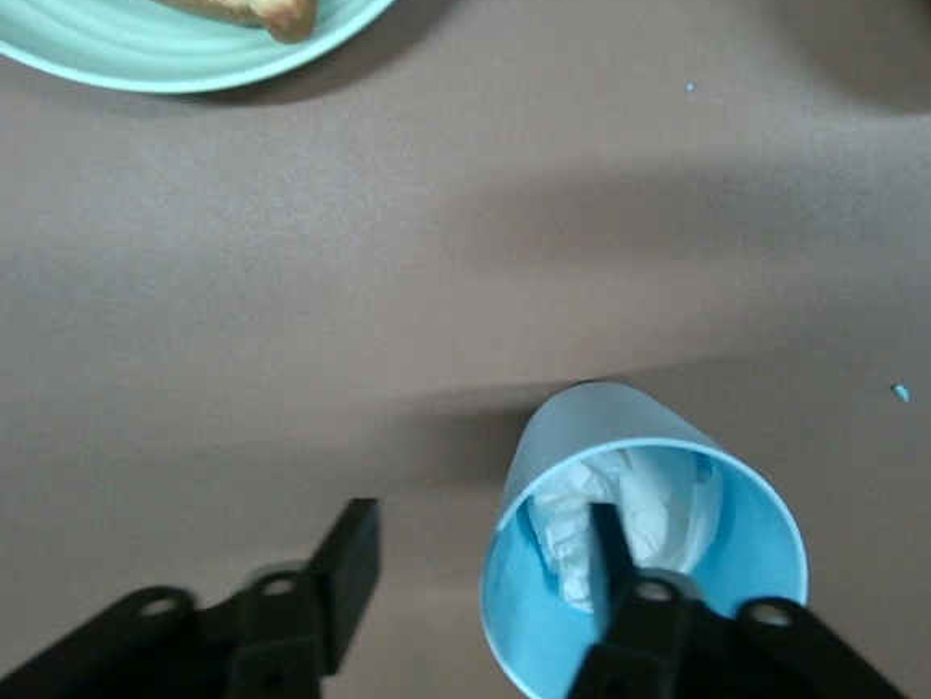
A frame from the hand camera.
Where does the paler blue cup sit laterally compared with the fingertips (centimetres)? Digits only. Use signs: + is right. 1.5
